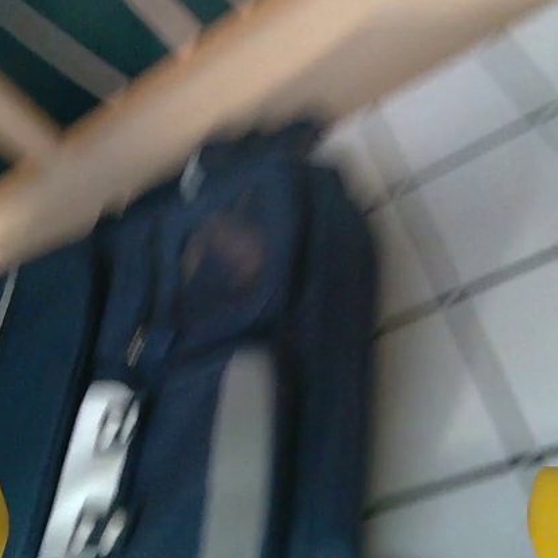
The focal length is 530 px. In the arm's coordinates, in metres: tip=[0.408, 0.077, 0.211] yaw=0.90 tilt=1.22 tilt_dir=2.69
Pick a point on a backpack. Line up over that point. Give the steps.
Backpack: pixel (225, 407)
Spot straight below the gripper: below the image
Gap right in the image ≈ -0.087 m
Gap up in the image ≈ 0.095 m
Image right, in the arm's axes = (cos(yaw), sin(yaw)) = (cos(0.90), sin(0.90)) = (0.622, 0.783)
Image up, in the arm's axes = (-sin(yaw), cos(yaw)) = (-0.783, 0.622)
Move = gap right * image right + gap up * image up = -0.087 * (0.622, 0.783) + 0.095 * (-0.783, 0.622) = (-0.128, -0.009) m
Goal = tip + move = (0.408, 0.077) + (-0.128, -0.009) = (0.280, 0.068) m
Length of the move = sqrt((-0.128)^2 + (-0.009)^2) = 0.128 m
Lined up before the move (within 0.02 m)? 0.128 >= 0.02, so no
